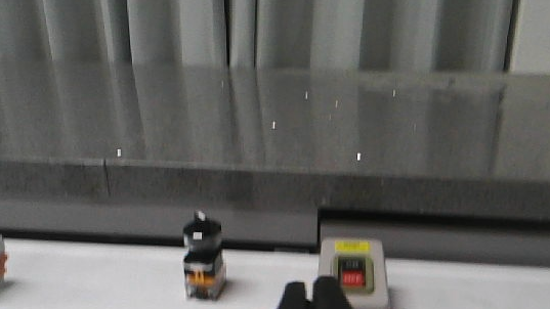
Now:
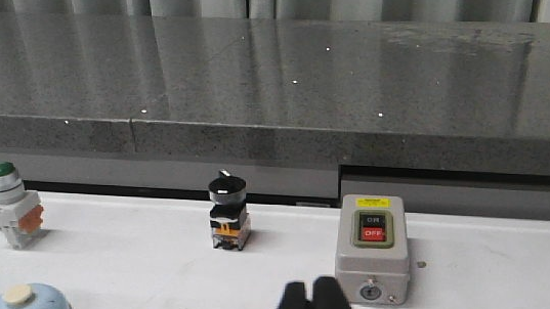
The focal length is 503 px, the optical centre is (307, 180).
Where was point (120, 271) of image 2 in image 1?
out of view
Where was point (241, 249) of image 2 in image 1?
[215, 299]
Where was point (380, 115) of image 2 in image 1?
[358, 157]
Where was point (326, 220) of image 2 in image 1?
[304, 267]
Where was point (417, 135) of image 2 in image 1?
[395, 178]
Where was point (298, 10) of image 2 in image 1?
[278, 60]
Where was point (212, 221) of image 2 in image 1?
[186, 269]
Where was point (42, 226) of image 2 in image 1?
[5, 277]
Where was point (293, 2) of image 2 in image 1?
[272, 51]
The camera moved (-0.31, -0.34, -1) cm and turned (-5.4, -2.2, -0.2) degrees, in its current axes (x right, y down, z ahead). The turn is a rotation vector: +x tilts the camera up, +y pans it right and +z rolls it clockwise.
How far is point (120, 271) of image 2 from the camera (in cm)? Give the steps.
Same point in image 1: out of view, so can't triangulate
Depth ≈ 46.4 cm
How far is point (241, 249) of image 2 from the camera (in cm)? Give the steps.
Same point in image 1: (215, 299)
Lens distortion: small
Corrected for the turn = (215, 299) rotated by (5.4, 2.2, 0.2) degrees = (236, 249)
Shift in x = 236 − 241 = -5 px, too small to triangulate
Depth ≈ 49.1 cm
